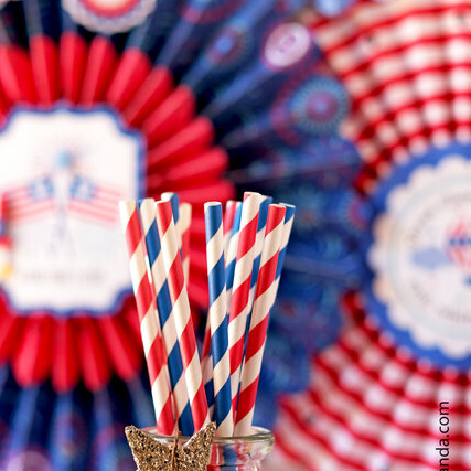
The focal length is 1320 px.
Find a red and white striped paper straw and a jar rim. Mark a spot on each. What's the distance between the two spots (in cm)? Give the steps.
Red and white striped paper straw: at (148, 318), depth ~ 47.8 cm
Jar rim: at (222, 439), depth ~ 45.6 cm
Offset across the image ~ 4.9 cm
Depth offset = 47.8 - 45.6 = 2.2 cm
Total distance = sqrt(offset across the image**2 + depth offset**2) = sqrt(4.9**2 + 2.2**2) = 5.4 cm
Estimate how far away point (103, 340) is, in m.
0.841
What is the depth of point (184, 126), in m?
0.827
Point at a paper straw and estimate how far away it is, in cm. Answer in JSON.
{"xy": [218, 320], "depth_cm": 47.7}
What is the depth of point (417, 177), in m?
0.838
